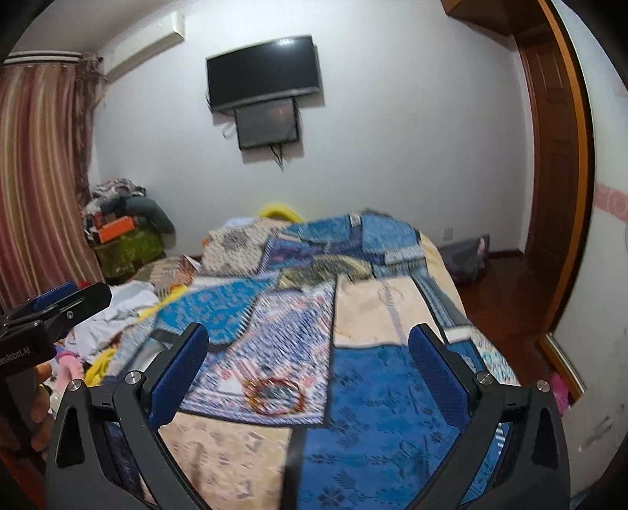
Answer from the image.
Question: Would the spot at pixel (x=413, y=297) be more than 610 mm from the camera in this shot?
Answer: nope

Question: How far does the spot at pixel (x=200, y=428) lie from the point of view of this shot? Use mm. Just the number.
Answer: 189

Question: Of the spot at pixel (x=507, y=317) and the spot at pixel (x=291, y=440), which sits deeper in the scene?
Answer: spot at pixel (x=507, y=317)

Question: Along the viewing direction, how far away is the spot at pixel (x=163, y=241)? Use mm. Just the number.
Answer: 1827

Question: What's the z-distance of the spot at pixel (x=475, y=89) from the camera? Use mm. Just the number.
Answer: 1099

Question: From this vantage point, how far off is the spot at pixel (x=403, y=210)? Use mm. Just the number.
Answer: 1579

